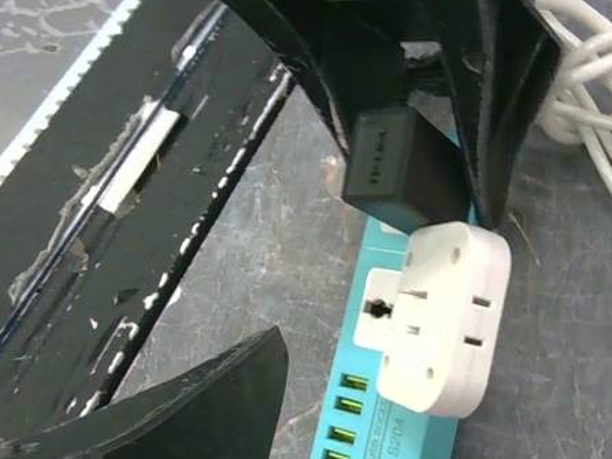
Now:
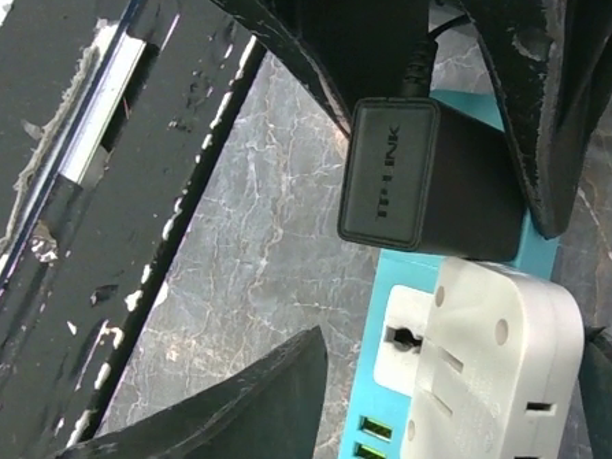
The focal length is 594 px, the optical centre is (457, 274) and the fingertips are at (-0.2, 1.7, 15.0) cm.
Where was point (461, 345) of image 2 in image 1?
[426, 280]
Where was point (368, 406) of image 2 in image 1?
[349, 365]
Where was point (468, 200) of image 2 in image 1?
[433, 183]
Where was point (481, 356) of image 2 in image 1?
[440, 280]
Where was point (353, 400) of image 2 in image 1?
[336, 365]
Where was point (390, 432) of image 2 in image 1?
[366, 384]
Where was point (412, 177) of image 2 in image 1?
[396, 155]
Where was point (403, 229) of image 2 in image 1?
[389, 189]
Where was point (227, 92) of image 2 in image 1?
[242, 148]
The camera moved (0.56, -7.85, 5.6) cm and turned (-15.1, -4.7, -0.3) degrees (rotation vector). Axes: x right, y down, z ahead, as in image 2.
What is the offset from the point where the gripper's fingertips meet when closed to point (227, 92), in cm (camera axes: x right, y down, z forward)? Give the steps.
Match in image 1: (242, 148)
Lens distortion: small
With the camera's turn undone = (242, 148) rotated by (15.1, 4.7, 0.3) degrees = (279, -25)
Disparity in y = -25 - 92 = -117 px
Pixels from centre = -25 - 274 = -299 px
Depth = (focal length × move down - pixels from centre × move ahead) / disparity = (594 × (-7.85) - (-299) × 5.6) / (-117) = (-4662.9 - (-1674.4)) / (-117) = -2988.5 / (-117) = 25.5 cm
Right of the camera = (x - centre x) × depth / focal length = (227 - 457) × 25.5 / 594 = -9.9 cm
Down from the camera = (y - centre y) × depth / focal length = (92 - 274) × 25.5 / 594 = -7.8 cm
From the fingertips = (right, down, depth) - fingertips = (-9.9, -7.8, 25.5) - (-0.2, 1.7, 15.0) = (-9.7, -9.5, 10.5) cm
Between the fingers? no
